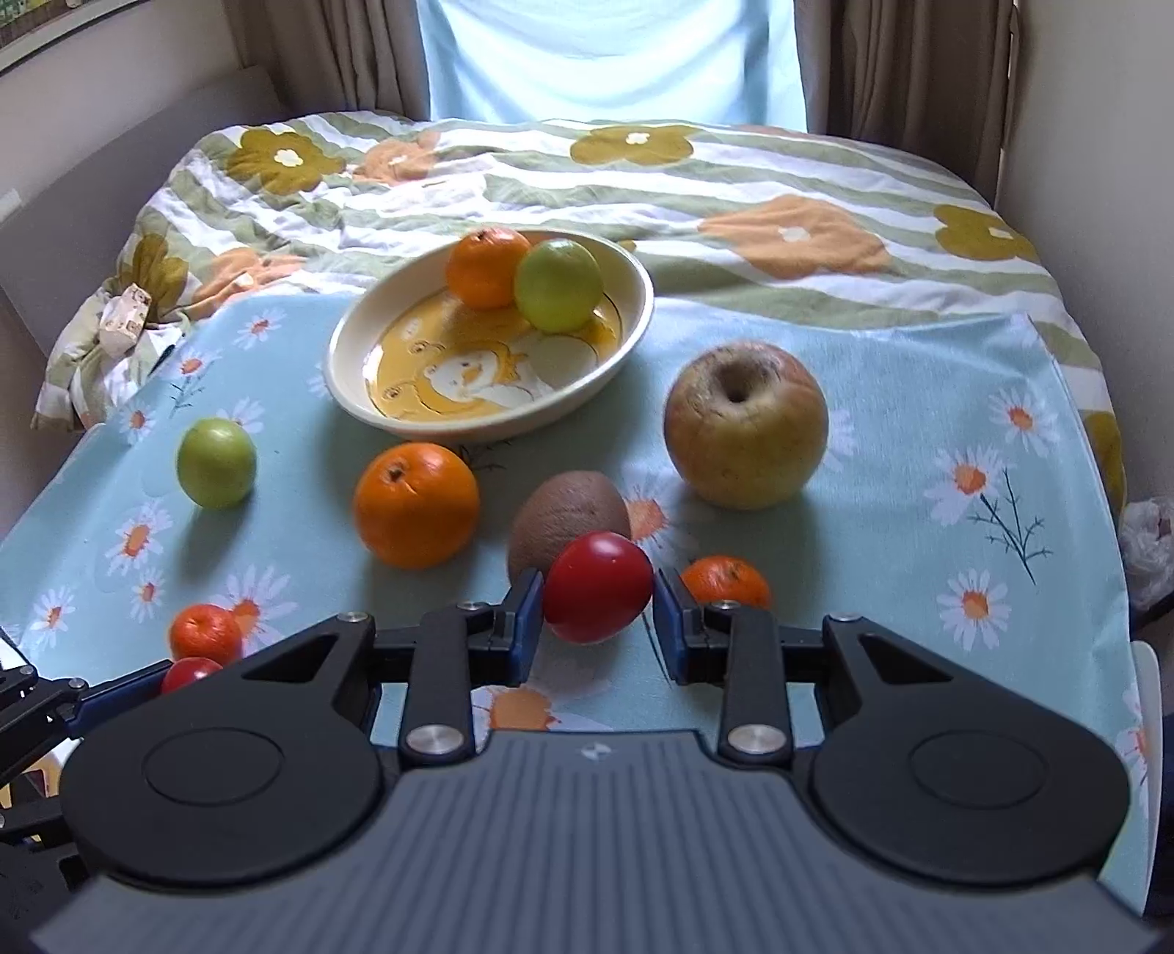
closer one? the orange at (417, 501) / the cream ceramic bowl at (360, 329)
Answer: orange
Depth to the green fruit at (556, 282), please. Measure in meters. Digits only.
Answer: 0.303
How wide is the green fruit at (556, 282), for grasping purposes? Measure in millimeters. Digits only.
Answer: 52
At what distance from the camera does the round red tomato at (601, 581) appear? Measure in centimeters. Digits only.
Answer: 13.6
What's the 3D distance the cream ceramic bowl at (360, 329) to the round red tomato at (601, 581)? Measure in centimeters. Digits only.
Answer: 27.6
